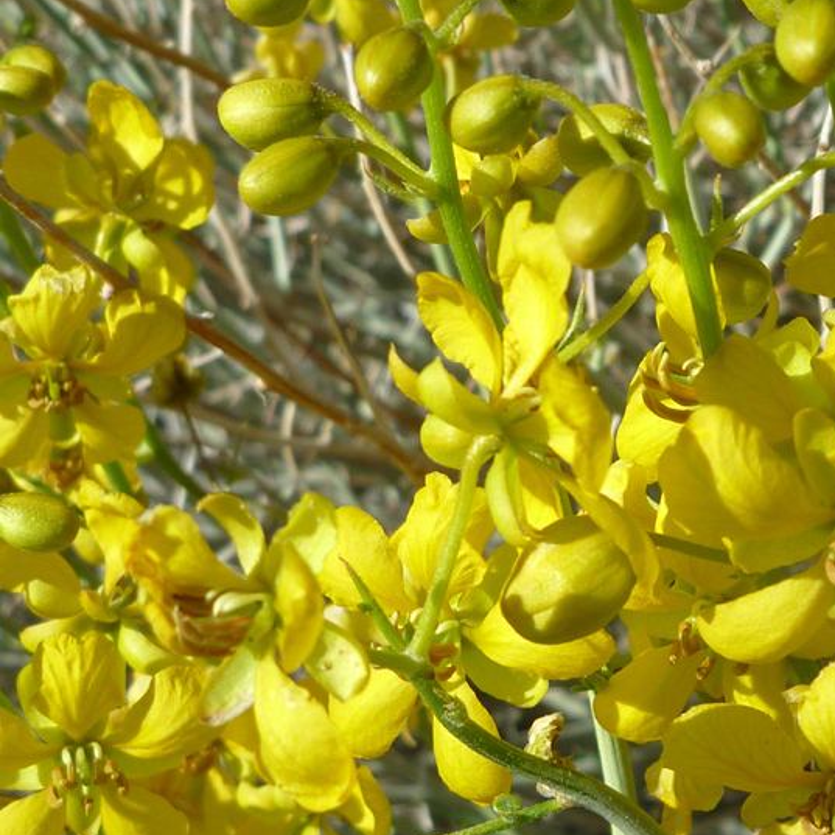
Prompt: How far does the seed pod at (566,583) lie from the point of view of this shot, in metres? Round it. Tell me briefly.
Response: The distance between the lens and the seed pod at (566,583) is 0.13m.

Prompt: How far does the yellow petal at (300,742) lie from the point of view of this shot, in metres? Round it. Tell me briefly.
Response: The distance between the lens and the yellow petal at (300,742) is 0.13m.

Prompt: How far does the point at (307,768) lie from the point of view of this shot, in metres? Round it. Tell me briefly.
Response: The distance between the lens and the point at (307,768) is 0.13m.

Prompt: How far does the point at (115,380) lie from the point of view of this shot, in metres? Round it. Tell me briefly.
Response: The distance between the lens and the point at (115,380) is 0.20m.

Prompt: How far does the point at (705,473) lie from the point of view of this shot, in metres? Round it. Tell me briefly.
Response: The distance between the lens and the point at (705,473) is 0.13m.

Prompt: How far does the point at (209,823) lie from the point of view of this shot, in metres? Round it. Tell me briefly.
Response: The distance between the lens and the point at (209,823) is 0.20m.

